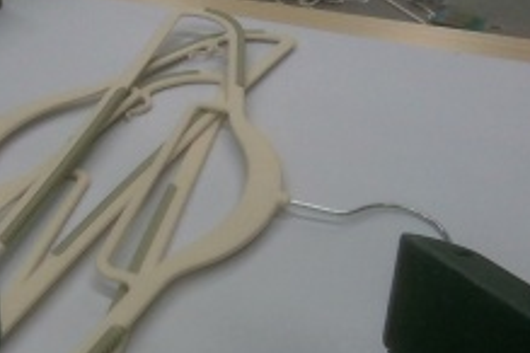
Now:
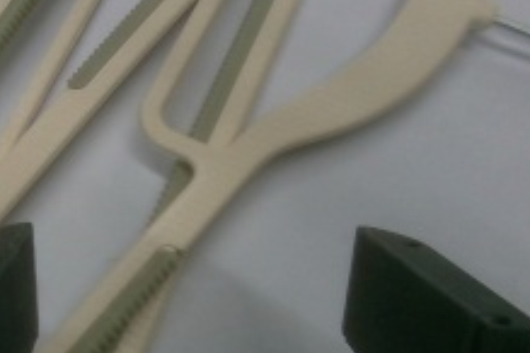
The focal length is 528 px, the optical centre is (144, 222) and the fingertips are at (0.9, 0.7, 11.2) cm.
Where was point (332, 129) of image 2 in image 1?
[209, 258]
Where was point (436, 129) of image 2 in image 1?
[268, 257]
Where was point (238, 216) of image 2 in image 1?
[159, 311]
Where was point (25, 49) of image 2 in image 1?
[26, 240]
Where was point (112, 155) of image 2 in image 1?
[80, 288]
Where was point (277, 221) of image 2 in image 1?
[182, 311]
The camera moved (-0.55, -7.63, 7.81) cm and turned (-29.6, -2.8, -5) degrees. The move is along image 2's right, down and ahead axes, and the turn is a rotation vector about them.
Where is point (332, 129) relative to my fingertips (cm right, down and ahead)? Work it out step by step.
Match in image 1: (209, 258)
Lens distortion: small
With the camera's turn undone = (209, 258) rotated by (29.6, 2.8, 5) degrees = (253, -25)
Shift in y = -25 − 129 = -154 px
Pixels from centre = -25 − 222 = -247 px
Depth = (focal length × move down − pixels from centre × move ahead) ÷ shift = (528 × (-7.63) − (-247) × 7.81) ÷ (-154) = (-4028.64 − (-1929.07)) ÷ (-154) = -2099.57 ÷ (-154) = 13.6 cm
Right of the camera = (x − centre x) × depth ÷ focal length = (332 − 144) × 13.6 ÷ 528 = 4.8 cm
Down from the camera = (y − centre y) × depth ÷ focal length = (129 − 222) × 13.6 ÷ 528 = -2.4 cm
From the fingertips = (right, down, depth) − fingertips = (4.8, -2.4, 13.6) − (0.9, 0.7, 11.2) = (3.9, -3.1, 2.4) cm
Between the fingers? no
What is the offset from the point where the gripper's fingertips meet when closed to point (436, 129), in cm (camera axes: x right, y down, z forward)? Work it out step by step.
Match in image 1: (268, 257)
Lens distortion: small
With the camera's turn undone = (268, 257) rotated by (29.6, 2.8, 5) degrees = (320, -20)
Shift in y = -20 − 129 = -149 px
Pixels from centre = -20 − 222 = -242 px
Depth = (focal length × move down − pixels from centre × move ahead) ÷ shift = (528 × (-7.63) − (-242) × 7.81) ÷ (-149) = (-4028.64 − (-1890.02)) ÷ (-149) = -2138.62 ÷ (-149) = 14.4 cm
Right of the camera = (x − centre x) × depth ÷ focal length = (436 − 144) × 14.4 ÷ 528 = 8.0 cm
Down from the camera = (y − centre y) × depth ÷ focal length = (129 − 222) × 14.4 ÷ 528 = -2.5 cm
From the fingertips = (right, down, depth) − fingertips = (8.0, -2.5, 14.4) − (0.9, 0.7, 11.2) = (7.1, -3.2, 3.2) cm
Between the fingers? no
